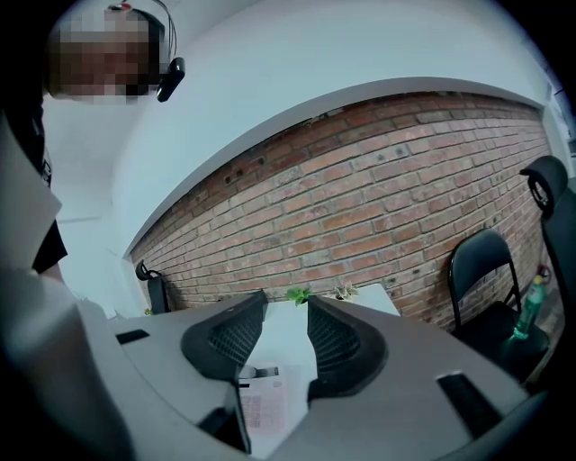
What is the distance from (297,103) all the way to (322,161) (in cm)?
22.8

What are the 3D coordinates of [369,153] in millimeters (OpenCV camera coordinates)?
(308, -286, 430)

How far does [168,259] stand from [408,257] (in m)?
1.529

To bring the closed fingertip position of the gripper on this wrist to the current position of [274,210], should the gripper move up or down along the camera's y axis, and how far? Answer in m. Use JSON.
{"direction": "up", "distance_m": 0.133}

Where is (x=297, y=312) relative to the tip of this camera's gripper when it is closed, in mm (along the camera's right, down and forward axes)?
(43, 265, 361)

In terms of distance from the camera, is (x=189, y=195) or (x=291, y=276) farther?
(x=189, y=195)

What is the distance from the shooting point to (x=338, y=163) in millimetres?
473

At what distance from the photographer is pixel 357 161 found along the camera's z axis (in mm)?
448

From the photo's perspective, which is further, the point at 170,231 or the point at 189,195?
the point at 170,231

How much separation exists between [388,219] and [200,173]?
2.707 feet

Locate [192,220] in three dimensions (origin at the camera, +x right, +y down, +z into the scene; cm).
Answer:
(-59.1, -5.5, 73.7)

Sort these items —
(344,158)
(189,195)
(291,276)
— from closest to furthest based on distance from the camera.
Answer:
1. (344,158)
2. (291,276)
3. (189,195)

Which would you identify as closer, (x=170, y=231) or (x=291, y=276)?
(x=291, y=276)

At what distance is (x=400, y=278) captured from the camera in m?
0.437

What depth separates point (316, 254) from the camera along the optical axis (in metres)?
0.532

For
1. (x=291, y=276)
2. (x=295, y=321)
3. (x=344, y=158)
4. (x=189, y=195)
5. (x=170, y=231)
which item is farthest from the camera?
(x=170, y=231)

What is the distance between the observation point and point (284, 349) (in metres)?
0.302

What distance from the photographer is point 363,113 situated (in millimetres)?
408

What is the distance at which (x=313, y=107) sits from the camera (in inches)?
14.94

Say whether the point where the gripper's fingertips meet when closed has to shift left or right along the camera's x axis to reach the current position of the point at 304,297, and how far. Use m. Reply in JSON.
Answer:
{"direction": "right", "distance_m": 0.062}

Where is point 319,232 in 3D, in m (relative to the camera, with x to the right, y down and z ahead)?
(0.121, 0.014, 0.521)

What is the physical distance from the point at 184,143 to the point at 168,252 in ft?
2.786

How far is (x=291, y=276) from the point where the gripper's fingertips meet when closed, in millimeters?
495

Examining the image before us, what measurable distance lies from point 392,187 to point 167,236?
1.410 meters

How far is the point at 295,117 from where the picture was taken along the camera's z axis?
41.3cm

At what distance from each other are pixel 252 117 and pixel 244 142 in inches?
4.07

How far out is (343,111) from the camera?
429 mm
